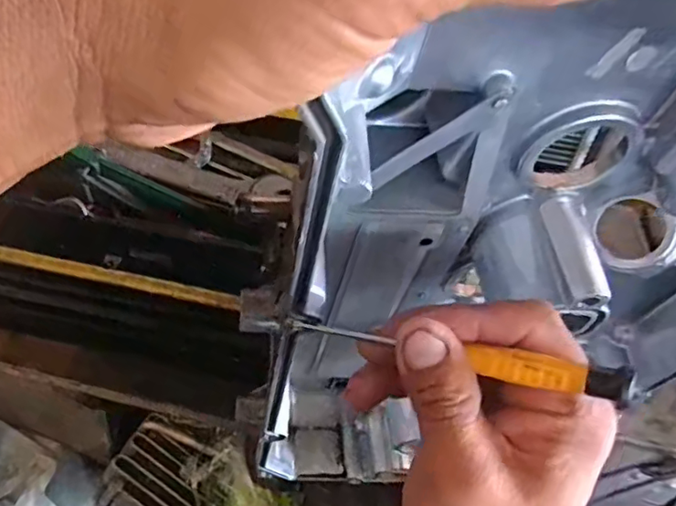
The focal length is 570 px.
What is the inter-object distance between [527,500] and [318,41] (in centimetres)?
17.2

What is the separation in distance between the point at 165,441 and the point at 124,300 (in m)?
0.332

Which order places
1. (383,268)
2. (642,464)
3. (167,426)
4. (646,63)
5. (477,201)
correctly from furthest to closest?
(167,426), (642,464), (383,268), (477,201), (646,63)

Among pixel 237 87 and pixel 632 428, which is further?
pixel 632 428

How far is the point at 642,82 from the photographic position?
235mm

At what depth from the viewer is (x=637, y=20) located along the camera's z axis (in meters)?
0.212

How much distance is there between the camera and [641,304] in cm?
35.6

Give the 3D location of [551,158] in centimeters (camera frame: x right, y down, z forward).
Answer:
(10.5, -4.7, 30.5)

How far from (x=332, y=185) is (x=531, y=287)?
128mm

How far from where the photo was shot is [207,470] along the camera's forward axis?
783 millimetres

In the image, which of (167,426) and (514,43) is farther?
(167,426)

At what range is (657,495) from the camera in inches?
17.34

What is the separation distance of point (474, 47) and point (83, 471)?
3.154ft

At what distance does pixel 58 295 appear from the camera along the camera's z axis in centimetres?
57.9

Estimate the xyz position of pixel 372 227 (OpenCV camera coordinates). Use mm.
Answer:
(15, -12, 282)

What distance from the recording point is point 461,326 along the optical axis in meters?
0.225

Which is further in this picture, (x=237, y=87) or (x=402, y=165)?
(x=402, y=165)

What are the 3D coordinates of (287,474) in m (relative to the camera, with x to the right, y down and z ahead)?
(-0.048, 0.204, 0.510)

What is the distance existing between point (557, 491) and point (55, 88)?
19.8cm

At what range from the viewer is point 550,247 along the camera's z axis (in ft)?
0.888

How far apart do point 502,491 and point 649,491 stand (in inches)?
12.16

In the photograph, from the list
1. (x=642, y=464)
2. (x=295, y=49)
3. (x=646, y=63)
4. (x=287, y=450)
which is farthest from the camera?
(x=287, y=450)

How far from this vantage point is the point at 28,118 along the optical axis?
0.102 metres
